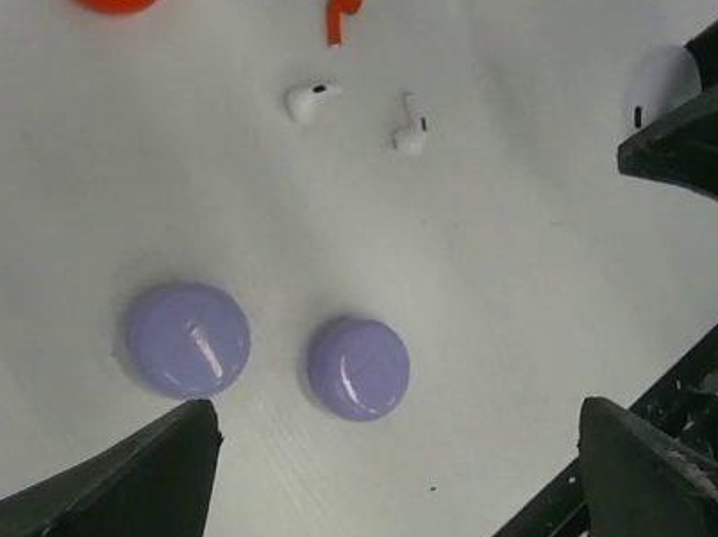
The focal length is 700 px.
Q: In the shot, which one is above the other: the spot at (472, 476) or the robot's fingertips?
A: the robot's fingertips
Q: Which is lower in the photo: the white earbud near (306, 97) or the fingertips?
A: the fingertips
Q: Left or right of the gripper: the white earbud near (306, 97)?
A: left
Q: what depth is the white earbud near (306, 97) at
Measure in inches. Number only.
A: 12.6
